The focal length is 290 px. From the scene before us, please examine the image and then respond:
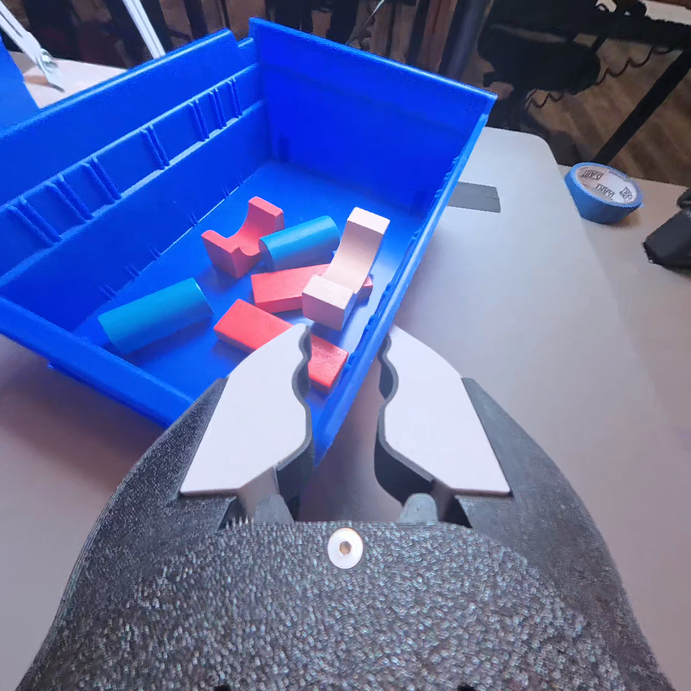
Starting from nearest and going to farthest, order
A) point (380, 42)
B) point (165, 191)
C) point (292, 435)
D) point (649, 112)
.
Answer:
1. point (292, 435)
2. point (165, 191)
3. point (649, 112)
4. point (380, 42)

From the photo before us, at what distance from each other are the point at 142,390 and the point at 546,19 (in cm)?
207.3

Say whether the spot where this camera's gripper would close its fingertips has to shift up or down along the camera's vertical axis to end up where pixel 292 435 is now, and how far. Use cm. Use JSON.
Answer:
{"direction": "down", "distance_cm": 3.1}

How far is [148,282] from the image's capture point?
227 millimetres

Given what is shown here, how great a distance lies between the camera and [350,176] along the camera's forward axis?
0.302 m

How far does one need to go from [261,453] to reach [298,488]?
0.014 metres

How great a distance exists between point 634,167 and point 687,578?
2.689 metres

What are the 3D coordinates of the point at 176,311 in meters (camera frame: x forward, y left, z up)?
(0.191, 0.111, 0.023)

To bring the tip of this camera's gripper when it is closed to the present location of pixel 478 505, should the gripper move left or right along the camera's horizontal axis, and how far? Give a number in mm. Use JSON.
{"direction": "right", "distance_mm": 28}

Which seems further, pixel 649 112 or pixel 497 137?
pixel 649 112

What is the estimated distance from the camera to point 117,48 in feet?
5.156

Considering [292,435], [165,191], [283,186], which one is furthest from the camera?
[283,186]

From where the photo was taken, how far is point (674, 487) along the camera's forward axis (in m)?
0.191

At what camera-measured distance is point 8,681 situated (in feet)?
0.415

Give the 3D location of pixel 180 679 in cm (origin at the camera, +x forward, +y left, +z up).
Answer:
(3.7, 2.1, -4.3)

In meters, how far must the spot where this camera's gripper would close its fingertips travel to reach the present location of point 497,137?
0.427

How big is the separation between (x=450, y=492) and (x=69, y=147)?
254mm

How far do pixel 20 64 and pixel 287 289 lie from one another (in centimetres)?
50.9

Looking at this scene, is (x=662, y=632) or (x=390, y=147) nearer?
(x=662, y=632)

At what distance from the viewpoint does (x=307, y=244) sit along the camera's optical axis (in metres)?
0.228

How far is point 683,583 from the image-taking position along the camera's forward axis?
166 millimetres

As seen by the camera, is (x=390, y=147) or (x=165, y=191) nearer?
(x=165, y=191)

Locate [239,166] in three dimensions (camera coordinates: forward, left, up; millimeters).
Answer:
(282, 103, 174)

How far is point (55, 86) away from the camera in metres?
0.343

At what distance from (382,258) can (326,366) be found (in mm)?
124

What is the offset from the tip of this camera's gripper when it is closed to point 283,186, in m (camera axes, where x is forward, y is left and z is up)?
(0.152, 0.063, 0.154)

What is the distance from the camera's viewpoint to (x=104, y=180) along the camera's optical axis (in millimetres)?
185
